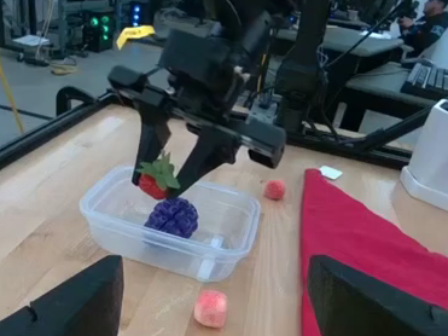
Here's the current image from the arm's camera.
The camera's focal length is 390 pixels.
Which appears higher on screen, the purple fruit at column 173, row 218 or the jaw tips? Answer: The purple fruit at column 173, row 218
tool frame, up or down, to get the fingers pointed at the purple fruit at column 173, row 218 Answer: Down
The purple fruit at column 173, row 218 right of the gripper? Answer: No
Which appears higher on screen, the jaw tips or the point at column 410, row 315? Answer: The jaw tips
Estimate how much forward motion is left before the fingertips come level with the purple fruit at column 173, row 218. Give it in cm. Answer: 27.5 centimetres
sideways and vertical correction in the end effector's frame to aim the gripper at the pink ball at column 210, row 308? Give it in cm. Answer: Right 1.2 centimetres and down 13.4 centimetres
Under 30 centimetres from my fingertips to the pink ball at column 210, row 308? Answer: Yes
